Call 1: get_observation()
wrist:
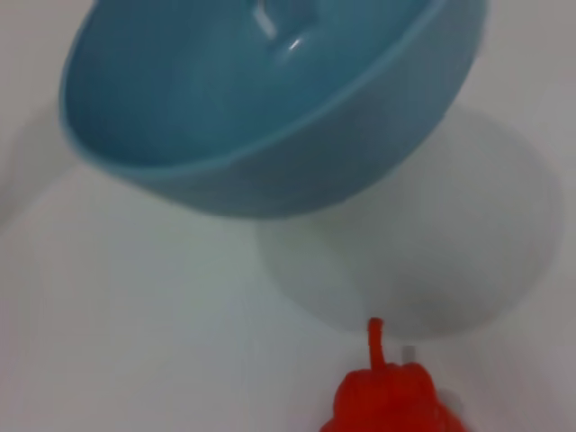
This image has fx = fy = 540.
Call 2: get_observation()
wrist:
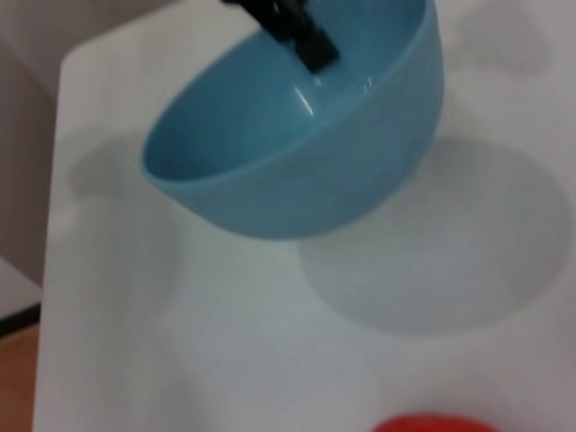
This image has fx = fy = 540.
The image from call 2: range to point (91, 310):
38.6 cm
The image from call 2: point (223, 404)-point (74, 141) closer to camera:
point (223, 404)
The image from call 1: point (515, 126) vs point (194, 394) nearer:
point (194, 394)
